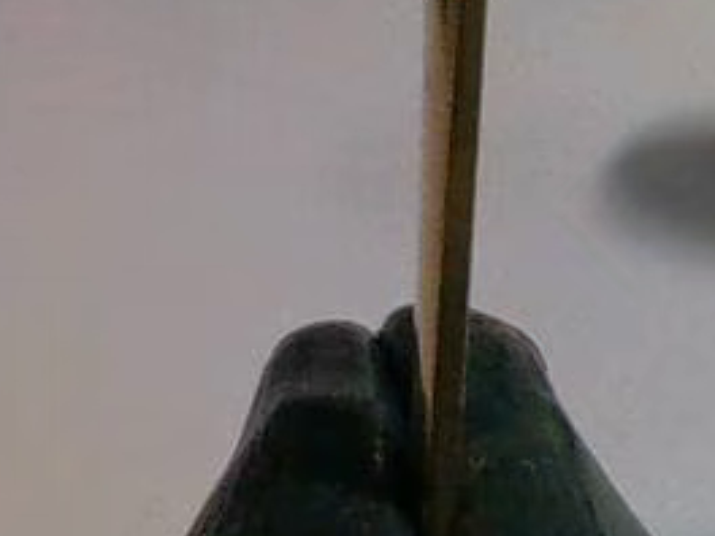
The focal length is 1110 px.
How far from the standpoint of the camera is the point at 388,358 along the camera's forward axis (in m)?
0.086

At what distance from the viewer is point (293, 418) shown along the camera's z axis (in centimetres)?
7.6

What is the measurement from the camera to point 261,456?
7.4 centimetres

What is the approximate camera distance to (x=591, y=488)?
0.231 ft

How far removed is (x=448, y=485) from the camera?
69 mm

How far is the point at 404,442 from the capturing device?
74 millimetres

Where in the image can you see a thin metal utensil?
[450,17]

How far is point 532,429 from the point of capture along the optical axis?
0.073m

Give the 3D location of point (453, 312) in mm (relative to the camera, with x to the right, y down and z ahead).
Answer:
(6, 3, 68)

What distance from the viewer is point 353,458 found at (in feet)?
0.233
